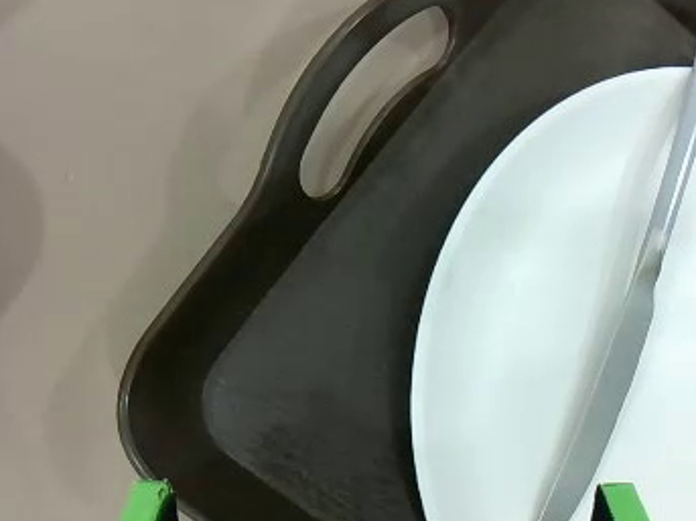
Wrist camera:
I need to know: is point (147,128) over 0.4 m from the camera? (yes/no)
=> No.
